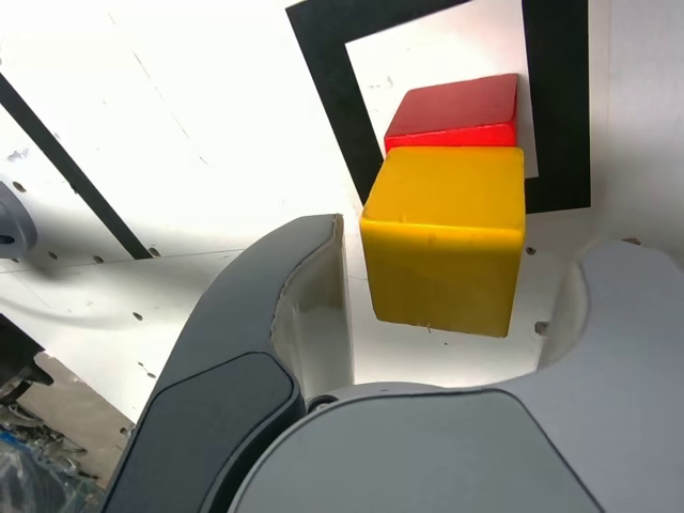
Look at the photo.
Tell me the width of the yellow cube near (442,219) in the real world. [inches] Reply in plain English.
The yellow cube near (442,219) measures 1.5 in across.
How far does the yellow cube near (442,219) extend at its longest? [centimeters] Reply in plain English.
The span of the yellow cube near (442,219) along its longest direction is 5.4 cm.
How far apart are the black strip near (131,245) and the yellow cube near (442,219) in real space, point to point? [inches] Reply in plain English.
Measured in 3D, the distance from the black strip near (131,245) to the yellow cube near (442,219) is 10.1 in.
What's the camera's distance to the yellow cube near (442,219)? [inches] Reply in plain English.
The camera is separated from the yellow cube near (442,219) by 4.0 in.
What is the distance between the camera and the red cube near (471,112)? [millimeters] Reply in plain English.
The red cube near (471,112) sits 129 mm from the camera.
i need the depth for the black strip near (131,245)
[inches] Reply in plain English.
From the viewpoint of this photo, the black strip near (131,245) is 11.5 in away.
